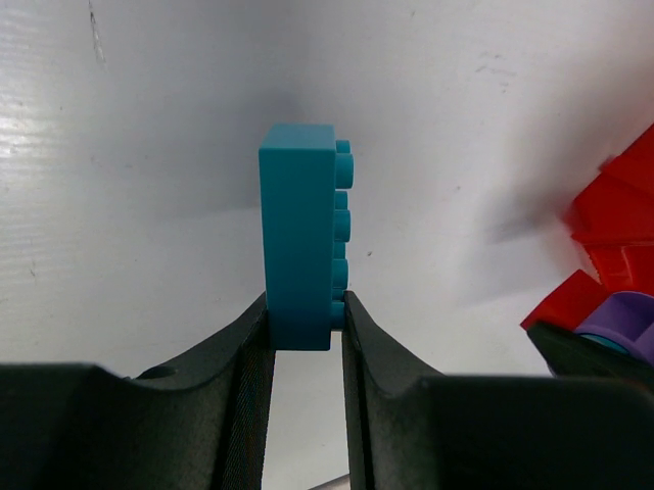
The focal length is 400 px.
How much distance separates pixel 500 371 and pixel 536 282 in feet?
0.430

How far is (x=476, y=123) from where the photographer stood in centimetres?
20.9

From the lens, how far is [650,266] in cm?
32.9

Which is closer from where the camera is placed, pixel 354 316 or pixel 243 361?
pixel 243 361

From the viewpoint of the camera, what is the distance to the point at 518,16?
182mm

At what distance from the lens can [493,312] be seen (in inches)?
13.34

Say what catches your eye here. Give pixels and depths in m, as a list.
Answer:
- teal brick (298, 235): 0.111 m

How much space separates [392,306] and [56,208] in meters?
0.199

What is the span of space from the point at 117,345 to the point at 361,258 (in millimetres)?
135

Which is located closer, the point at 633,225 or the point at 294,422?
the point at 633,225

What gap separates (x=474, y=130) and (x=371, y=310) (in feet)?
0.416

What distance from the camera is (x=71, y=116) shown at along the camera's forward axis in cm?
13.2

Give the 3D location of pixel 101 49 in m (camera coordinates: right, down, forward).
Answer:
(-0.071, -0.063, 0.125)

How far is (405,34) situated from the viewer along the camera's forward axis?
6.48 inches

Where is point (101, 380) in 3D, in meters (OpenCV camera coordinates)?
(-0.020, 0.012, 0.035)

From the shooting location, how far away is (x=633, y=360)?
0.546 ft

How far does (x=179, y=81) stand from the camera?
14.0 cm

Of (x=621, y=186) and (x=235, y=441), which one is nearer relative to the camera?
(x=235, y=441)
